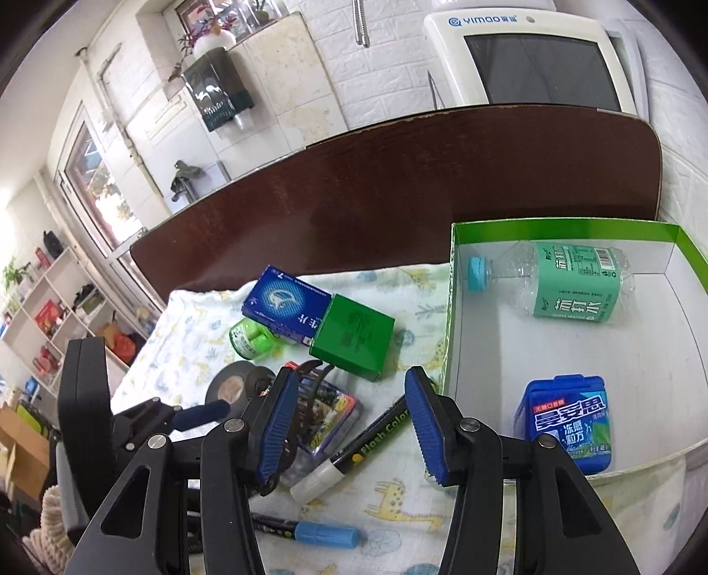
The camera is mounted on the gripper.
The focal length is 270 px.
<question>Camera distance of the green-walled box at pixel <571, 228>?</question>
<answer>About 7.0 in.</answer>
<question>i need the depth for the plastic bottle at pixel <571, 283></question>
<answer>The depth is 6.1 in.</answer>
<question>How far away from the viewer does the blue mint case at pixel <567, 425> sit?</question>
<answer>Close to 3.7 in.</answer>
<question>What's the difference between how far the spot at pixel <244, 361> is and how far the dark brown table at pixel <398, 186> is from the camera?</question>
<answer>1.7 in behind.</answer>
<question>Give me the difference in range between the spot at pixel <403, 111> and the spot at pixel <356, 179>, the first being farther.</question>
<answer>The spot at pixel <403, 111> is farther by 13.8 in.</answer>
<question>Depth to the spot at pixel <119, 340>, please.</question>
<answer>64.7 in or so.</answer>
